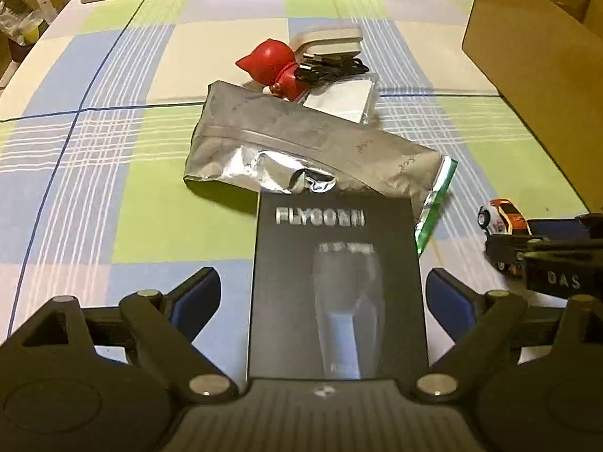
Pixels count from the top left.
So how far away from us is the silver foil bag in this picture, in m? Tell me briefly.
I'd estimate 0.242 metres.
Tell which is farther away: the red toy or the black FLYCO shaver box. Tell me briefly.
The red toy is further.
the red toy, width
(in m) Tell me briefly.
roughly 0.040 metres
